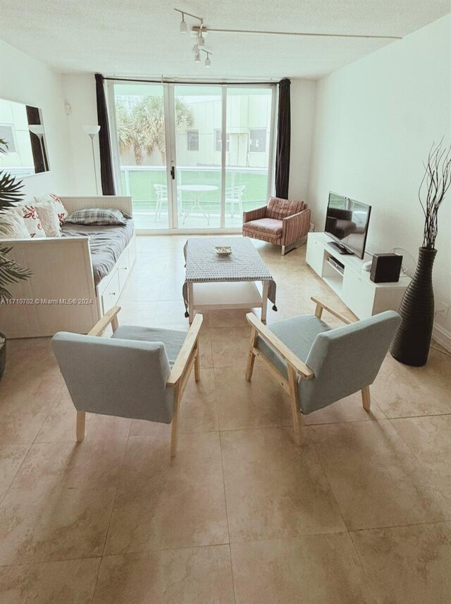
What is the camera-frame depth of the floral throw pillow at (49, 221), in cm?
378.3
